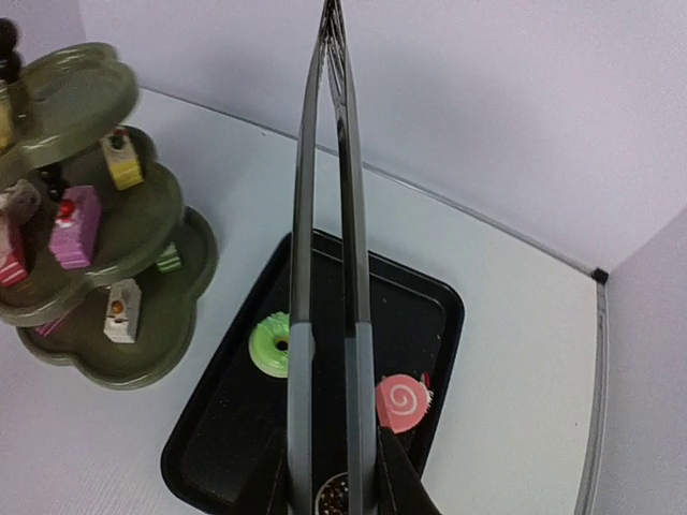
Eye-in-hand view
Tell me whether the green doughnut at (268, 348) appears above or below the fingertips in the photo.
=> In the photo, the green doughnut at (268, 348) is above the fingertips.
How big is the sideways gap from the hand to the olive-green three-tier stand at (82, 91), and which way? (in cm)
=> Probably 19.1 cm left.
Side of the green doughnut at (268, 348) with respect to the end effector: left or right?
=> Left, as far as I can tell.
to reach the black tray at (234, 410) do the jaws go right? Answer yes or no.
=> no
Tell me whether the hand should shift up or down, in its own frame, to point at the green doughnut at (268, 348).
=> Go down.
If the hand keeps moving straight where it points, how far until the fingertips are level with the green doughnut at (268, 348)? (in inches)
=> Looks like 8.8 in.
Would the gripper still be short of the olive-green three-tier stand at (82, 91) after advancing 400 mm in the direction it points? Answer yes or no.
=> no
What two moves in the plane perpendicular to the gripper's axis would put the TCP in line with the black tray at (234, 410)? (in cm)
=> Move the gripper 10.1 cm left and 20.7 cm down.
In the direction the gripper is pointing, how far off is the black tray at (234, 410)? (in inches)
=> 7.2 in from the fingertips.
